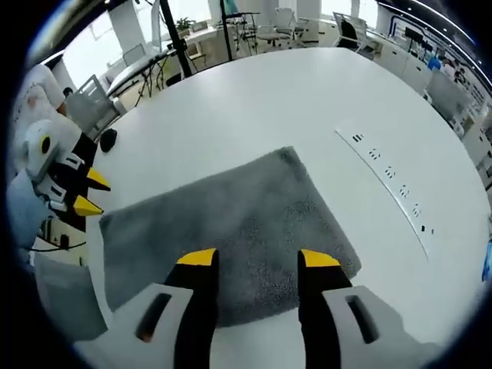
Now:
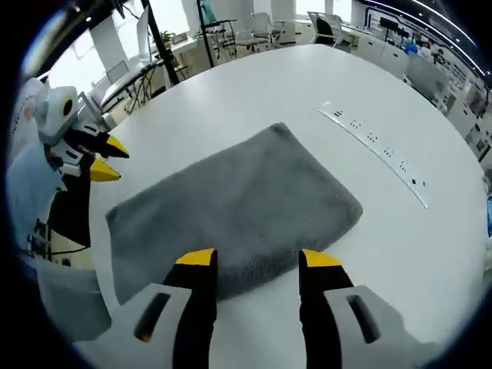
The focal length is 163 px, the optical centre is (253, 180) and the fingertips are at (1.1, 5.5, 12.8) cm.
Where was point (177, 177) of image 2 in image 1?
[166, 199]
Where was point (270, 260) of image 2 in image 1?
[270, 294]
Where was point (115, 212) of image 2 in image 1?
[108, 220]
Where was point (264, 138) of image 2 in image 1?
[268, 163]
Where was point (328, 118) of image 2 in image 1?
[346, 143]
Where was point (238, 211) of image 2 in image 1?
[236, 241]
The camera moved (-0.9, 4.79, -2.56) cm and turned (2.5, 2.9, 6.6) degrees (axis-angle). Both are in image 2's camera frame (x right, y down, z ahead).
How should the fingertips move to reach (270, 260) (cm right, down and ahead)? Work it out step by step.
In image 1: (270, 294)
Lens distortion: too large to triangulate
Depth by eye ≈ 15.1 cm
Right of the camera ≈ 1.8 cm
Down from the camera ≈ 8.2 cm
From the fingertips = (right, down, depth) - fingertips = (1.8, 8.2, 15.1) - (1.1, 5.5, 12.8) = (0.7, 2.7, 2.3) cm
Would the fingertips close on that exact spot? no
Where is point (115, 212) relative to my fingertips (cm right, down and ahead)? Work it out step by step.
In image 1: (108, 220)
Lens distortion: too large to triangulate
Depth by eye ≈ 20.3 cm
Right of the camera ≈ -23.8 cm
Down from the camera ≈ 5.6 cm
From the fingertips = (right, down, depth) - fingertips = (-23.8, 5.6, 20.3) - (1.1, 5.5, 12.8) = (-24.9, 0.1, 7.5) cm
Would the fingertips close on that exact spot? no
